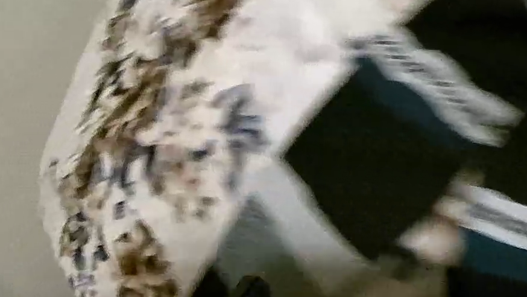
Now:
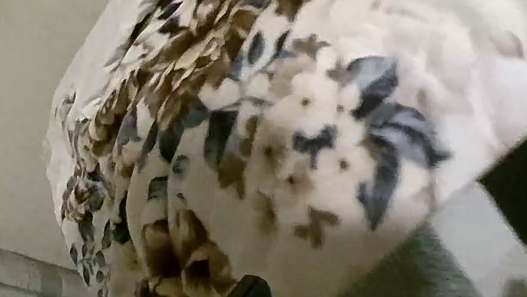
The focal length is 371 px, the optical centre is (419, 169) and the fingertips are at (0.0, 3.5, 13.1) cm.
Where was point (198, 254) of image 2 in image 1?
[148, 251]
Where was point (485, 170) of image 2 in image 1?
[287, 147]
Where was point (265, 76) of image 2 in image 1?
[174, 115]
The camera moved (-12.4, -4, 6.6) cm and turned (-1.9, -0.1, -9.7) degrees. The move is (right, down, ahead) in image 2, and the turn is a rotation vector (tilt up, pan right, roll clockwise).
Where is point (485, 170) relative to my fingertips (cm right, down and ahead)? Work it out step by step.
Same point in image 1: (287, 147)
Lens distortion: small
Without the rotation = (287, 147) rotated by (1.9, 0.1, 9.7) degrees = (294, 113)
Disparity in x = 294 - 485 = -191 px
Pixels from centre = 294 - 419 = -125 px
Depth = (focal length × move right - pixels from centre × move ahead) / disparity = (371 × (-12.4) - (-125) × 6.6) / (-191) = (-4600.4 - (-825)) / (-191) = -3775.4 / (-191) = 19.8 cm
Right of the camera = (x - centre x) × depth / focal length = (485 - 419) × 19.8 / 371 = 3.5 cm
Down from the camera = (y - centre y) × depth / focal length = (170 - 169) × 19.8 / 371 = 0.1 cm
Offset = (right, down, depth) - fingertips = (3.5, 0.1, 19.8) - (0.0, 3.5, 13.1) = (3.5, -3.4, 6.7) cm
Between the fingers? no
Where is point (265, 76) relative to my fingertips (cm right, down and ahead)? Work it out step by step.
Same point in image 1: (174, 115)
Lens distortion: too large to triangulate
Depth by eye ≈ 24.6 cm
Right of the camera ≈ -11.2 cm
Down from the camera ≈ -6.7 cm
Offset = (right, down, depth) - fingertips = (-11.2, -6.7, 24.6) - (0.0, 3.5, 13.1) = (-11.2, -10.2, 11.5) cm
Between the fingers? no
